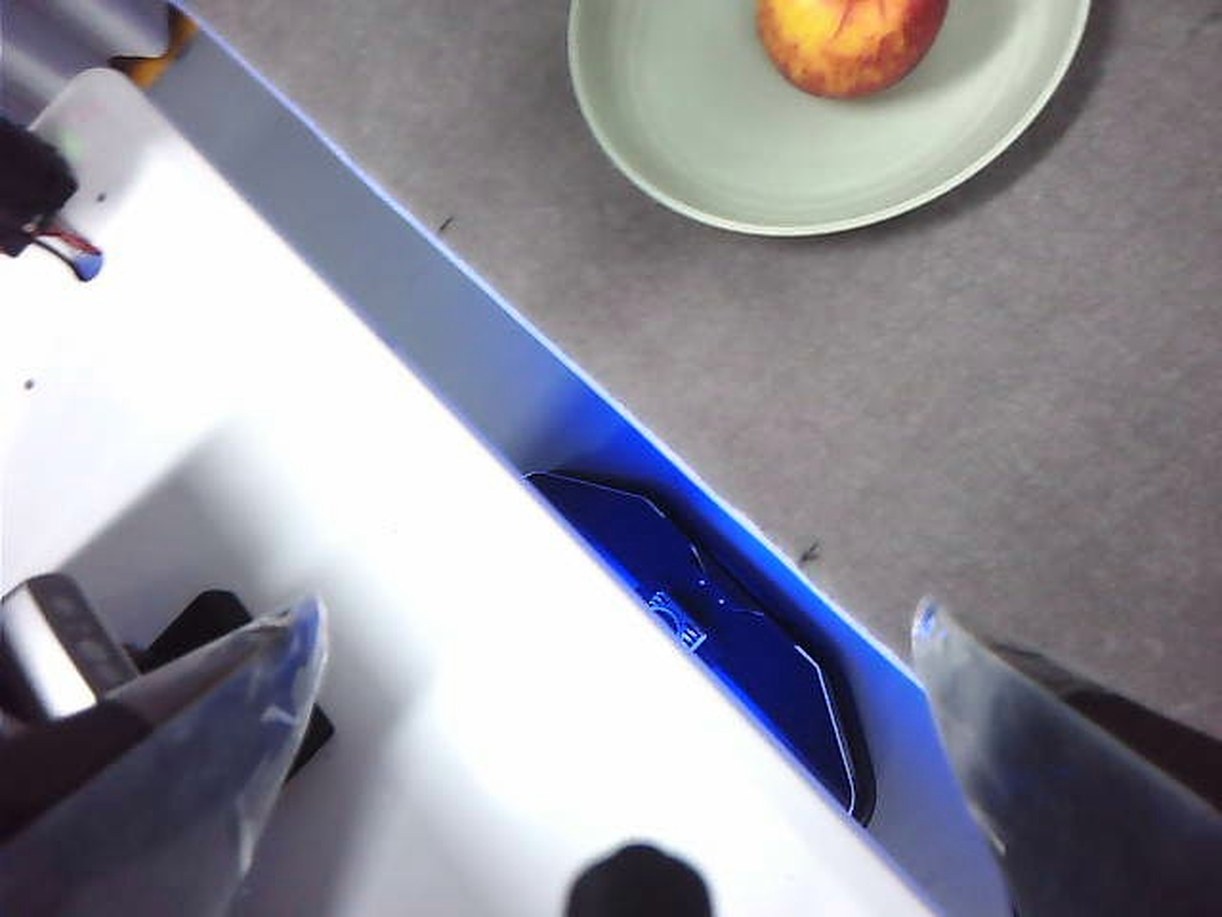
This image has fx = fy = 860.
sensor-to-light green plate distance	37 cm
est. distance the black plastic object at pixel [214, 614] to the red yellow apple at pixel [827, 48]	34 cm
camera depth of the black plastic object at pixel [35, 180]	44 cm
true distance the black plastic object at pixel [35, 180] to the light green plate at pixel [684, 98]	33 cm
